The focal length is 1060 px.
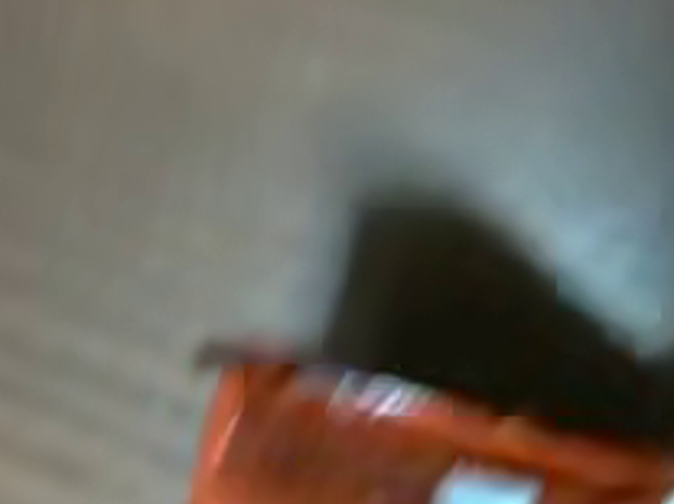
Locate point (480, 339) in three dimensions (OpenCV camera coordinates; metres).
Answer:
(0.017, 0.010, 0.119)

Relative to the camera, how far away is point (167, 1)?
12.9 centimetres

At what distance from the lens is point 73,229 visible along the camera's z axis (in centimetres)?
14.3

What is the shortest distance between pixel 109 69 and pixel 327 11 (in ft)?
0.100

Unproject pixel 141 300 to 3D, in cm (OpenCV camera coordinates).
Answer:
(-2.4, 0.6, 14.1)

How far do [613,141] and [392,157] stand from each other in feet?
0.084

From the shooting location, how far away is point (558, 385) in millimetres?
116

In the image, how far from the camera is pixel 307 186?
126 millimetres

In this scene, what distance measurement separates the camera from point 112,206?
14.0 cm

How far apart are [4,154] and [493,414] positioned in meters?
0.072

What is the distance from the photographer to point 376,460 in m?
0.122

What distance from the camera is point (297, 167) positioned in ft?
0.413

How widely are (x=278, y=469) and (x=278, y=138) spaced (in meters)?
0.039

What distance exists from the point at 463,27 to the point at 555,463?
0.049 metres

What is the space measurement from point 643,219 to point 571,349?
17 mm

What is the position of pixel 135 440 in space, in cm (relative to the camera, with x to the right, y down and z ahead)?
(-2.6, 2.5, 14.7)

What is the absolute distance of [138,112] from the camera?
0.442 ft

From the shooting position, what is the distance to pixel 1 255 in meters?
0.150
